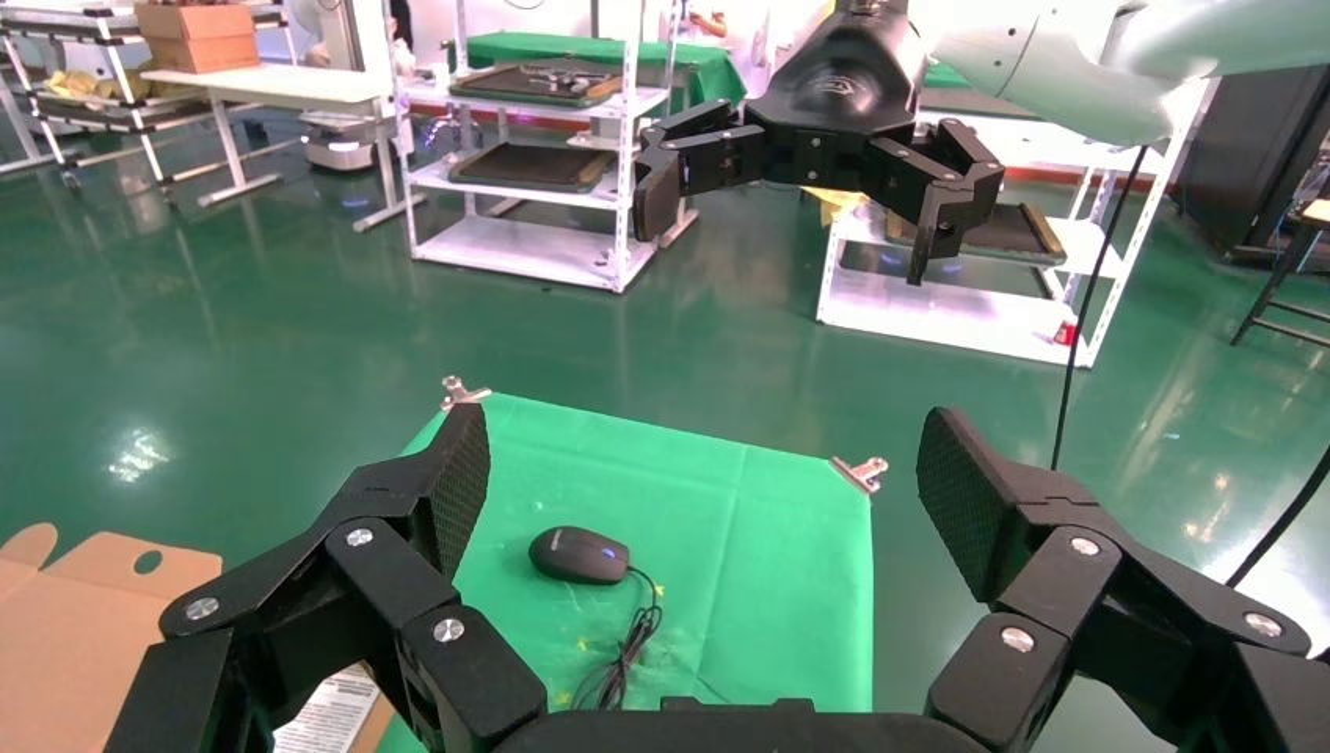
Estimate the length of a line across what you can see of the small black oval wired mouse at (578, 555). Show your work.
True span ≈ 5.0 cm
Opposite edges: (574, 580), (584, 529)
Span in the image = √((584 - 574)² + (580 - 529)²) = 52 px
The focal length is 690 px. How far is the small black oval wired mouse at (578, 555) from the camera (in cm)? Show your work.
Depth = focal length × true span / span in the image = 690 × 5.0 / 52 = 66.3 cm
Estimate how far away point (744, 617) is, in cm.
66.7
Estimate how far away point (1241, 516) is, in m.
1.656
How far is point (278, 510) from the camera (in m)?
1.637
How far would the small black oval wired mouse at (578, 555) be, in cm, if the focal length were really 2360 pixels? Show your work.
Depth = focal length × true span / span in the image = 2360 × 5.0 / 52 = 226.9 cm
